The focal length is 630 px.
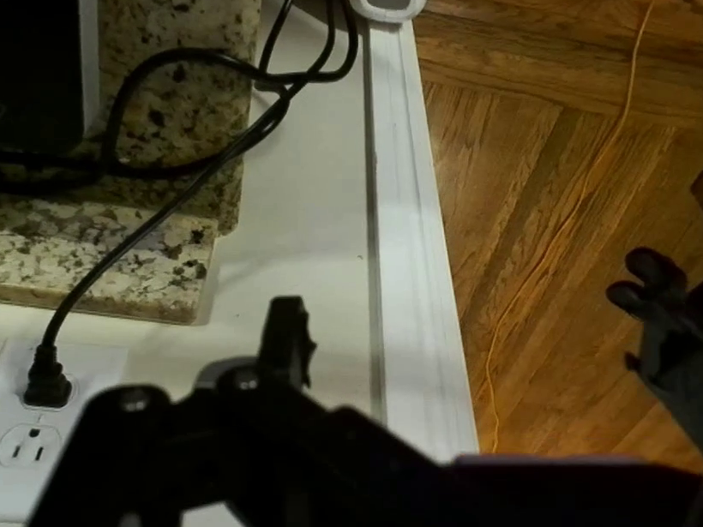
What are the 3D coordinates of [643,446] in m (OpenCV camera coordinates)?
(1.253, 0.785, 2.676)

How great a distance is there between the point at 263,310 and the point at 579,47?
1214 millimetres

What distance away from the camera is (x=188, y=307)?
458 mm

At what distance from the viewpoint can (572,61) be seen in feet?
4.744

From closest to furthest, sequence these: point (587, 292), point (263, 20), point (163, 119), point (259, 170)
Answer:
point (163, 119), point (259, 170), point (263, 20), point (587, 292)

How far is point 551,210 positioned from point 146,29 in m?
1.515

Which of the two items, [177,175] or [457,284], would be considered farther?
[457,284]

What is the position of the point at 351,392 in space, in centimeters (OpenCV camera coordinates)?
(0.0, 9.4, 45.6)

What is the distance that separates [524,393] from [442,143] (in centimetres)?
120.6

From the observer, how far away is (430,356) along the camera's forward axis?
1.588 feet

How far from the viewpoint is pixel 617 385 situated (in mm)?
2361

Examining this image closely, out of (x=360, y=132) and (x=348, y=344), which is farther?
(x=360, y=132)

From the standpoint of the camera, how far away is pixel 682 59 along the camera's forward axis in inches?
56.82

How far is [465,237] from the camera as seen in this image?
6.038 feet

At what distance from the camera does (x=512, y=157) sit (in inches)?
64.44

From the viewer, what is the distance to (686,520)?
76mm

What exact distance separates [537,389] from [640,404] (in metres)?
0.443
